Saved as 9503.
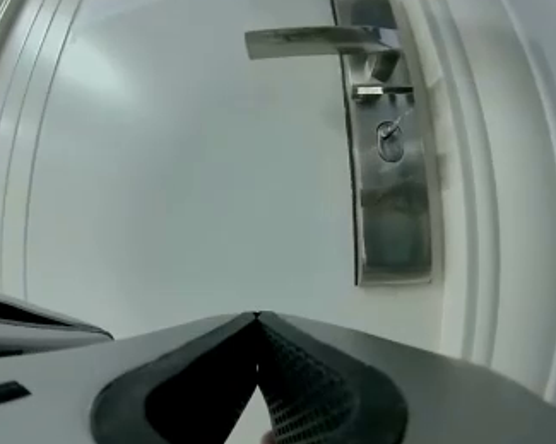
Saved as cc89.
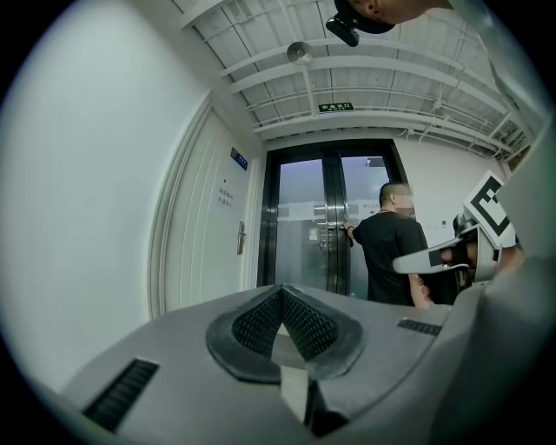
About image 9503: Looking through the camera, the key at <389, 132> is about 8 inches away.
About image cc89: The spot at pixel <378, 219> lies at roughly 27 inches from the camera.
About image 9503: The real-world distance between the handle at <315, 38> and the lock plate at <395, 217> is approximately 6 inches.
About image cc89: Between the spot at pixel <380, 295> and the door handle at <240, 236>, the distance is 49 inches.
